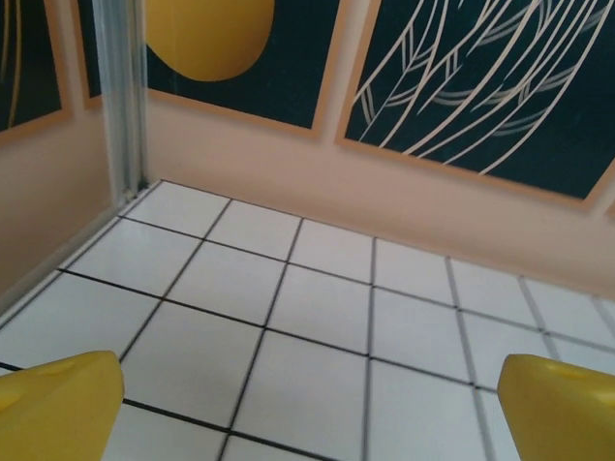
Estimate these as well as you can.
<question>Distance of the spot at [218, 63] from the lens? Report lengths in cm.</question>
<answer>I'd estimate 45.5 centimeters.</answer>
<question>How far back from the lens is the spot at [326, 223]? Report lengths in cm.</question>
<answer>Around 54.3 centimeters.</answer>
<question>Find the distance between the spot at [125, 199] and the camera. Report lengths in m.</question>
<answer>It's about 0.513 meters away.</answer>
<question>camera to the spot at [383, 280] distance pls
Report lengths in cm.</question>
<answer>The camera is 44.6 centimeters from the spot at [383, 280].</answer>
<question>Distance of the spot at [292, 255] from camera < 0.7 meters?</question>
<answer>Yes</answer>
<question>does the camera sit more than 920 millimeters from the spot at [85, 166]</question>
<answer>No</answer>
